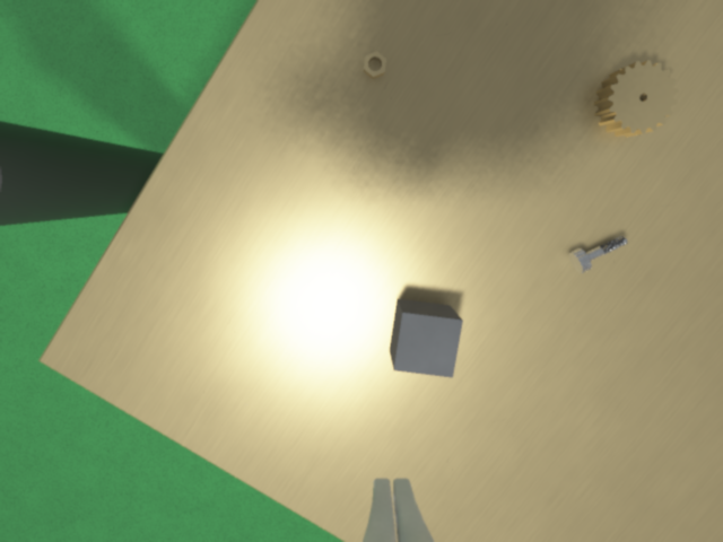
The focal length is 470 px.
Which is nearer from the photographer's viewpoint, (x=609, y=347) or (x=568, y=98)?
(x=568, y=98)

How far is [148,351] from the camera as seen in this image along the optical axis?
1.291 feet

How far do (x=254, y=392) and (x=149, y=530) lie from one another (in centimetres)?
118.7

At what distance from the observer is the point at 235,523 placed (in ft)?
4.239

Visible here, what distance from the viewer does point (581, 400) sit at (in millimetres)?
409

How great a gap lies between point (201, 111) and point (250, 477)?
31.3 centimetres

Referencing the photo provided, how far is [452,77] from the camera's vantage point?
1.185ft

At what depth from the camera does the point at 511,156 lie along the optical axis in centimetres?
37.2

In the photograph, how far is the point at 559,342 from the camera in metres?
0.400

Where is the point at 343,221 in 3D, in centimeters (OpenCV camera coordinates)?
(-1.4, -4.0, 37.8)

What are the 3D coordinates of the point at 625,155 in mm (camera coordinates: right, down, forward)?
(212, -93, 374)

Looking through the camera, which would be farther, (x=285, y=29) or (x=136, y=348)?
(x=136, y=348)

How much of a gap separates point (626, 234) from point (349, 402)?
27.2cm

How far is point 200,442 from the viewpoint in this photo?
1.340 feet

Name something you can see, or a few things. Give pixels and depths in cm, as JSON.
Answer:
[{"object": "gear", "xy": [636, 99], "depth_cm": 34.6}, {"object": "cube", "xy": [425, 338], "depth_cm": 34.9}, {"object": "bolt", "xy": [584, 258], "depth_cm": 37.0}]

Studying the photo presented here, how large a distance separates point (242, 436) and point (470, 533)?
228mm

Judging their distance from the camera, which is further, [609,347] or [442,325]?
[609,347]

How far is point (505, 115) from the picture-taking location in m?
0.367
